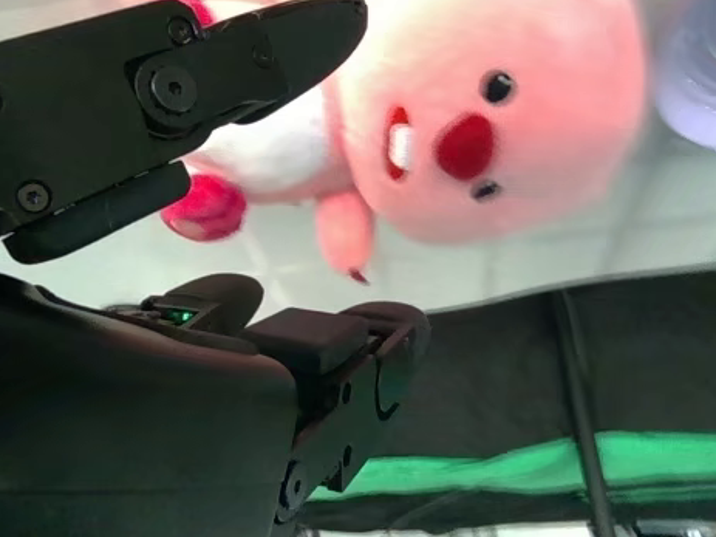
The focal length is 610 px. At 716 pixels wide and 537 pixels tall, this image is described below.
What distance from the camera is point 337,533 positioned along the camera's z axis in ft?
3.557

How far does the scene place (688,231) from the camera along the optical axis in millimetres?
475

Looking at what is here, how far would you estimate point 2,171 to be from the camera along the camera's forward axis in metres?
0.067

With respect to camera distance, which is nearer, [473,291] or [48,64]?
[48,64]

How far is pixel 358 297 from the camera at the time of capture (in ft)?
1.736

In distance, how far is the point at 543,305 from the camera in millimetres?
858

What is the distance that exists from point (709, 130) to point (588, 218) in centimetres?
14.4

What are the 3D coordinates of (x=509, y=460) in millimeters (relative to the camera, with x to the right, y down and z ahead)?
(188, 238, 787)

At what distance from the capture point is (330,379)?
112 mm

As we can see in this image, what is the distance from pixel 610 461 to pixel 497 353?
190 mm

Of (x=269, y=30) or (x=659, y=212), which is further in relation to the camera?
(x=659, y=212)

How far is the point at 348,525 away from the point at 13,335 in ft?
3.427

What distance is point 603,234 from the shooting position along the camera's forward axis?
470 mm

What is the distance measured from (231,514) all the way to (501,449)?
764 mm

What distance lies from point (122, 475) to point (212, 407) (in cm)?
1.4

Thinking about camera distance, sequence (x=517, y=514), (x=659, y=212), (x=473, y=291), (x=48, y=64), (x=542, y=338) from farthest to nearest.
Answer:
1. (x=517, y=514)
2. (x=542, y=338)
3. (x=473, y=291)
4. (x=659, y=212)
5. (x=48, y=64)

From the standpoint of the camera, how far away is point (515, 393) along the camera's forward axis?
2.662ft

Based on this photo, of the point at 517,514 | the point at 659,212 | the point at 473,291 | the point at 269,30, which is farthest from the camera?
the point at 517,514

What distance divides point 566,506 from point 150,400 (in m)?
1.052

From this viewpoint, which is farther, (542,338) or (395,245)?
(542,338)

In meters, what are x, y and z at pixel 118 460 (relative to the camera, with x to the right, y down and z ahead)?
(-0.026, 0.021, 0.065)

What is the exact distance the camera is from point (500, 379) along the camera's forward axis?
2.729 feet

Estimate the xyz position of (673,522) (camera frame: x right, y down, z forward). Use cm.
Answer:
(55.4, 44.6, 113.2)
